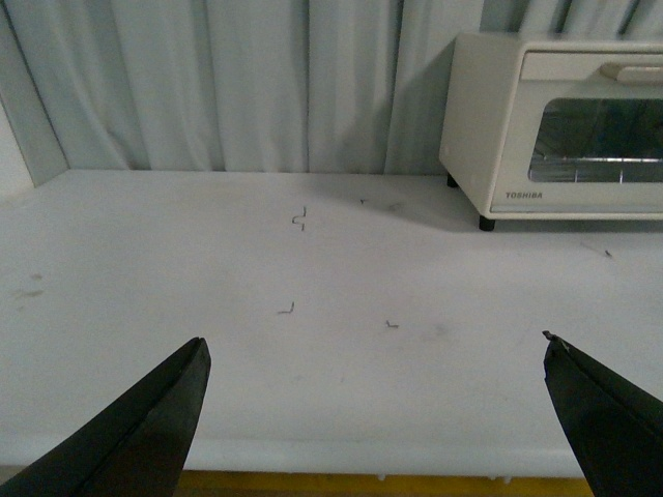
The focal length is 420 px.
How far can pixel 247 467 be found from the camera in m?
0.263

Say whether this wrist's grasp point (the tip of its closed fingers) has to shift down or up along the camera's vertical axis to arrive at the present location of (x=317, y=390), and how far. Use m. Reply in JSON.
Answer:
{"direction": "down", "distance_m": 0.082}

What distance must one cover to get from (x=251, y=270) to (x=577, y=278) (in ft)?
1.172

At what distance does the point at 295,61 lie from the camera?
575 millimetres

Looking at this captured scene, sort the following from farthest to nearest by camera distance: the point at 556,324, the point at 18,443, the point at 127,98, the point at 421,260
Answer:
the point at 127,98
the point at 421,260
the point at 556,324
the point at 18,443

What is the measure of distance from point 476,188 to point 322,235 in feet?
0.649

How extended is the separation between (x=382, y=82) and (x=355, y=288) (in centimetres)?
33.2

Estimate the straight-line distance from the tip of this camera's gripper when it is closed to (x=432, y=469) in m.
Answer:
0.204

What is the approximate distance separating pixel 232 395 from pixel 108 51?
0.517 metres

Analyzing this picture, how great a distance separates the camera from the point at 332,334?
364mm

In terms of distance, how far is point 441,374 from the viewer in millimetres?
324

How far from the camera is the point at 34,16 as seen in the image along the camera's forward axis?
1.756ft

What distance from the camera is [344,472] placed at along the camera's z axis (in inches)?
10.23

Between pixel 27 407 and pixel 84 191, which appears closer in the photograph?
pixel 27 407

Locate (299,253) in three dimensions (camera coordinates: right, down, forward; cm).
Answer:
(-3.7, -0.2, 49.0)

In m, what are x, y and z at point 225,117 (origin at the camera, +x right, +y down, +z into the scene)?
(-0.158, -0.205, 0.618)

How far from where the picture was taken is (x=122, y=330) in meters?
0.368

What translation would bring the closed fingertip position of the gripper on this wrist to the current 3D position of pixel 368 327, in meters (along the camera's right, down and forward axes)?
(0.024, 0.044, 0.270)

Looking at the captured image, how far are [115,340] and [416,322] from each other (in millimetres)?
267

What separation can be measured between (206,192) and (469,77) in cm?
40.4

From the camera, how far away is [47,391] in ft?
1.010

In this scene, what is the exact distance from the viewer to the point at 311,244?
0.508m

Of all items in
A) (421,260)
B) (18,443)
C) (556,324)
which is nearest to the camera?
(18,443)

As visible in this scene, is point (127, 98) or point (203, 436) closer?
point (203, 436)

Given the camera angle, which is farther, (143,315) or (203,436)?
(143,315)

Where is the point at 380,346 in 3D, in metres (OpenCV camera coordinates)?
(0.042, 0.078, 0.352)

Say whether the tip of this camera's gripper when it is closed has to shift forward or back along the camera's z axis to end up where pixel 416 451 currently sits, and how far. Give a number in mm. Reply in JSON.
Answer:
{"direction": "forward", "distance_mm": 171}
